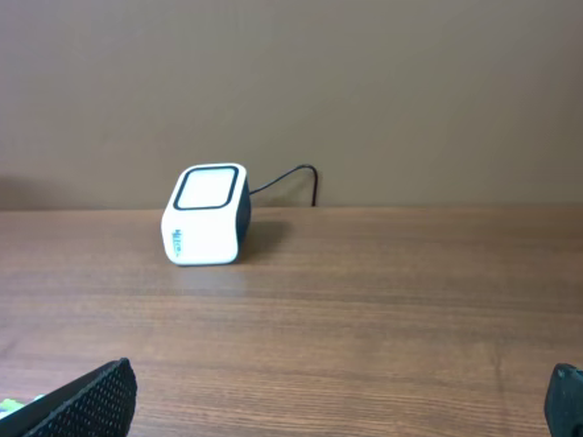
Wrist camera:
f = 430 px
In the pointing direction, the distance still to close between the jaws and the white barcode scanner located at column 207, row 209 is 386 mm.
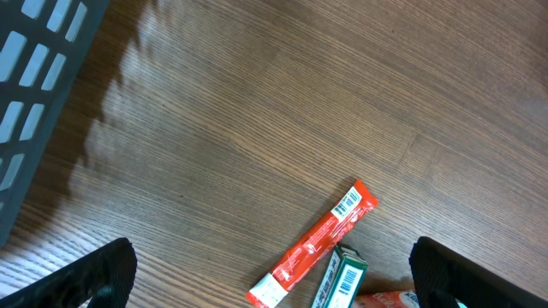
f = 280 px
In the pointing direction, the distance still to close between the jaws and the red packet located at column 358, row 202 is 152 mm.
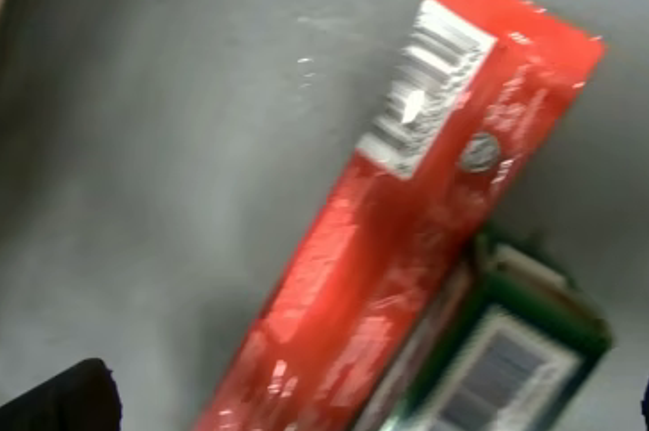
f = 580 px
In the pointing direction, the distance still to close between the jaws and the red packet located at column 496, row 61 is 46 mm.
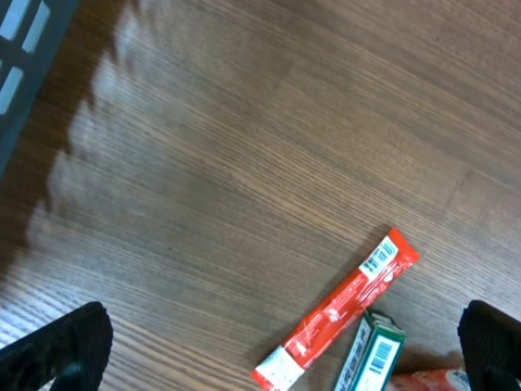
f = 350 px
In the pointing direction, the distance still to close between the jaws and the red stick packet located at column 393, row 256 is 152 mm.
